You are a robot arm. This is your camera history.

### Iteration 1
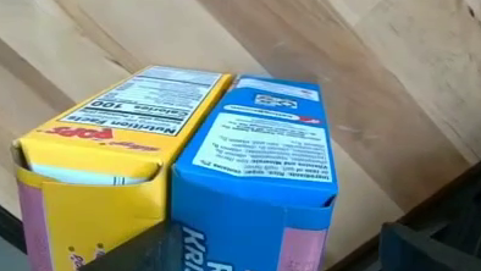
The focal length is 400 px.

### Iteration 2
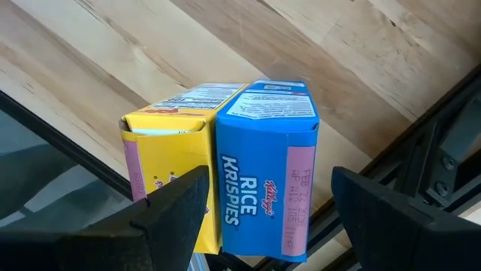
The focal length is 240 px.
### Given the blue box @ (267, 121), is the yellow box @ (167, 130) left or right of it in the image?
left

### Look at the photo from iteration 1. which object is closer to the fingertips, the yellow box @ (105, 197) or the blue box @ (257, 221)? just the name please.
blue box

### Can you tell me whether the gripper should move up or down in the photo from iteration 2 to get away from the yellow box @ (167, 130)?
down

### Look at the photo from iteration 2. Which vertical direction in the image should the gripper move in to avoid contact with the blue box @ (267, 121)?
down

